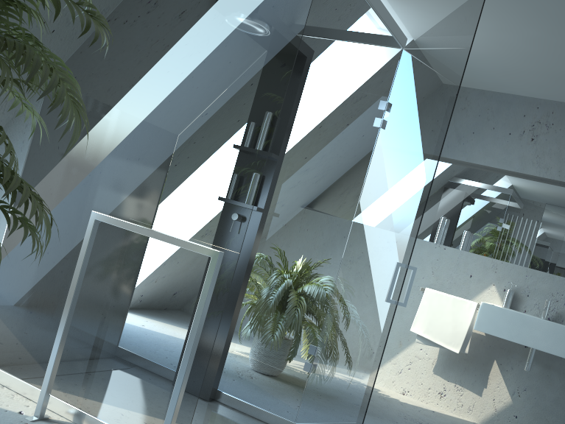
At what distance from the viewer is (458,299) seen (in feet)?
15.8

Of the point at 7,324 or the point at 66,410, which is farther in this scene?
the point at 7,324

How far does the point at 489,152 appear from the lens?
5.08 m

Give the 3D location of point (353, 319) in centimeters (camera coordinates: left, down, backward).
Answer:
(-31, 47, -282)

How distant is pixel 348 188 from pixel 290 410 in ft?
3.89

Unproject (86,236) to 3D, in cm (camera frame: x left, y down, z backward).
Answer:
(78, 10, -262)

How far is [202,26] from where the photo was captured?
268 centimetres

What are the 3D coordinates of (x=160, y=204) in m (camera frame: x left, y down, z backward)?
(0.49, -0.03, -2.64)

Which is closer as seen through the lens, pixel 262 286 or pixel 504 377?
pixel 262 286

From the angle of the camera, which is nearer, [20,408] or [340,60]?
[20,408]

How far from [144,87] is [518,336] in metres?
3.06

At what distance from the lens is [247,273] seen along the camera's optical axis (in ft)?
11.5

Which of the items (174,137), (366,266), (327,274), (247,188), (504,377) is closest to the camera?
(247,188)

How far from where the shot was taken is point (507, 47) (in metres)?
4.16

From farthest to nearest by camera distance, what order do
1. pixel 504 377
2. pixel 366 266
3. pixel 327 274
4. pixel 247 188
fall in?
1. pixel 504 377
2. pixel 327 274
3. pixel 366 266
4. pixel 247 188

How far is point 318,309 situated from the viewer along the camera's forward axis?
335cm

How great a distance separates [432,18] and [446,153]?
145 centimetres

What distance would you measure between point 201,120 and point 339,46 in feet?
4.01

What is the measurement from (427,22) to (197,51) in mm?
2004

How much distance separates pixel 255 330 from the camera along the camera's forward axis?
3.49 m

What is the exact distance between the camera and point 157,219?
2634mm

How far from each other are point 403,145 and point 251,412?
1625mm

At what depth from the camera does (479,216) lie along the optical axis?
516 centimetres
